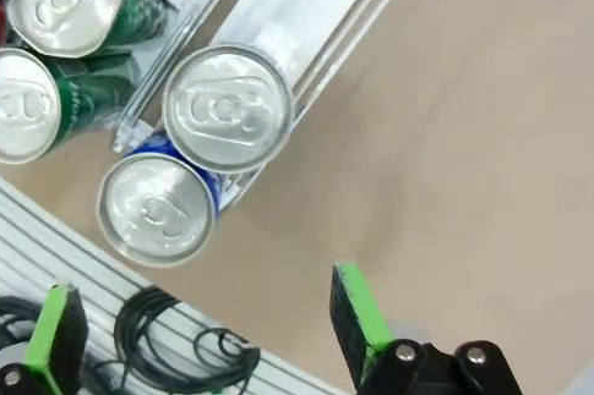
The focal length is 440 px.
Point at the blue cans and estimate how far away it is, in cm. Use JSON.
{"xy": [227, 108], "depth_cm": 16.5}
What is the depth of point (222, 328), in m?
0.50
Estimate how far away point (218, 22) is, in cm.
28.6
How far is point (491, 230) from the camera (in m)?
0.33
